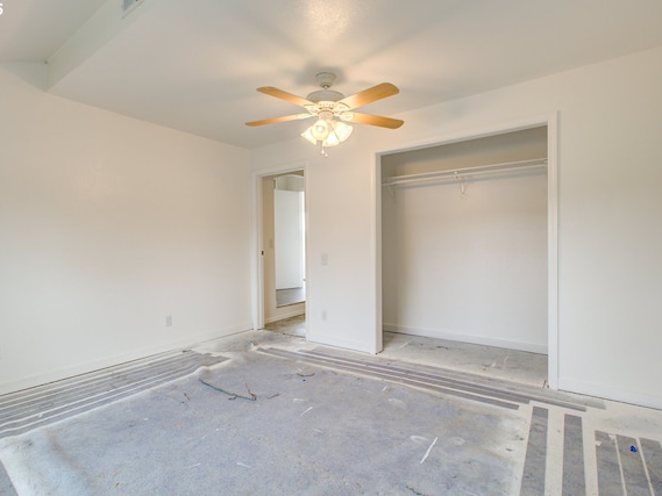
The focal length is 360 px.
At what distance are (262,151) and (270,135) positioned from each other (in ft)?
1.88

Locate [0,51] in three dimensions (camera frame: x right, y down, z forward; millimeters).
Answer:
(-2523, -1501, 2669)

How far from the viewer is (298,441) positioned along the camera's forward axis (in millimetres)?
2209

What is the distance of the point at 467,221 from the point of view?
14.3 feet

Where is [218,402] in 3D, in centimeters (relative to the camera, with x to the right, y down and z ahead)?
(-87, 119, 274)

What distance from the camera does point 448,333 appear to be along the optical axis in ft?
14.8

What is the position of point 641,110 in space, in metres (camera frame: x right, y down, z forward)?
(2.21, -0.98, 2.61)

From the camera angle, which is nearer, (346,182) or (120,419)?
(120,419)

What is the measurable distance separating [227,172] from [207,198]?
0.48 metres

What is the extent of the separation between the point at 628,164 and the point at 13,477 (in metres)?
4.33

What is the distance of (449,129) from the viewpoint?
3.41 metres

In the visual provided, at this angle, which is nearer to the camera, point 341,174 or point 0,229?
point 0,229

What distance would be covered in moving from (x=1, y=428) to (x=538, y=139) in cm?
528

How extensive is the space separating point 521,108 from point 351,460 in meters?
2.98

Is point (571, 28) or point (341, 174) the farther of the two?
point (341, 174)

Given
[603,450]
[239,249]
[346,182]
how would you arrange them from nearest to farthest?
[603,450] → [346,182] → [239,249]

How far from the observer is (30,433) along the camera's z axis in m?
2.27

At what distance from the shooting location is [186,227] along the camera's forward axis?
13.9 ft

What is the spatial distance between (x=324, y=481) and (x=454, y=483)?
0.66 metres

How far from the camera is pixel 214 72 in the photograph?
2.69 metres

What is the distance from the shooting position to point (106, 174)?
11.5 feet

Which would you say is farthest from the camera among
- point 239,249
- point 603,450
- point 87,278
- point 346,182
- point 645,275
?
point 239,249

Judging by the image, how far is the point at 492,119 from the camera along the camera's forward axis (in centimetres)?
318
